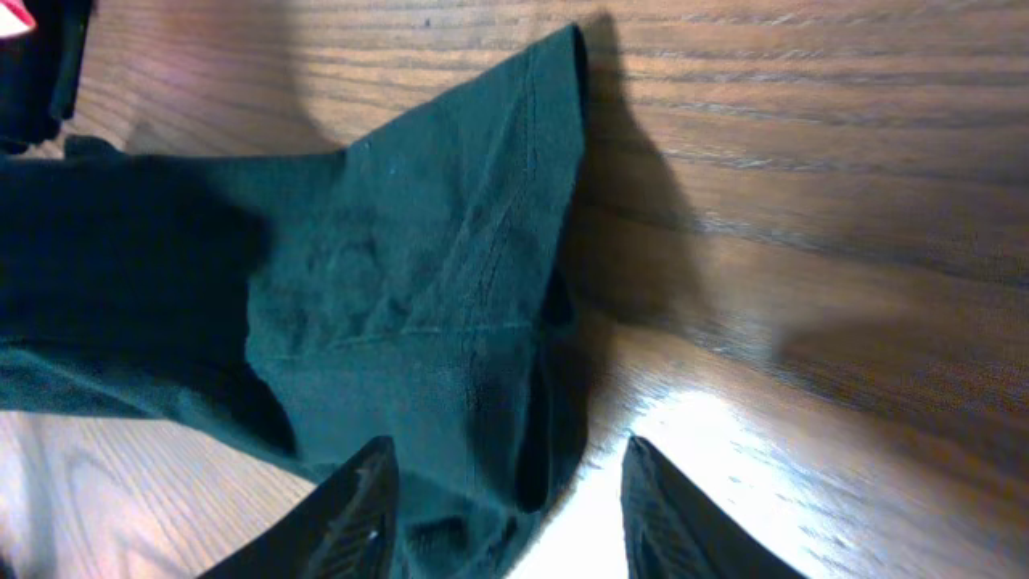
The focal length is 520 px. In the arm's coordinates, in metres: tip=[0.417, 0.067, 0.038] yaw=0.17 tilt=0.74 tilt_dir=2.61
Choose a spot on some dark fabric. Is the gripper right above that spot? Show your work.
Dark fabric: at (306, 304)
Going straight down, the gripper lands at: (621, 423)
Offset right in the image ≈ -0.128 m
Offset up in the image ≈ 0.030 m
Image right, in the arm's axes = (cos(yaw), sin(yaw)) = (cos(0.17), sin(0.17)) = (0.986, 0.169)
Image up, in the arm's axes = (-sin(yaw), cos(yaw)) = (-0.169, 0.986)
Move = offset right × image right + offset up × image up = -0.128 × (0.986, 0.169) + 0.030 × (-0.169, 0.986) = (-0.131, 0.008) m
Target = tip + move = (0.417, 0.067) + (-0.131, 0.008) = (0.286, 0.075) m
Distance to move = √((-0.131)² + 0.008²) = 0.131 m
Lined up (within 0.02 m)? 0.131 ≥ 0.02, so no
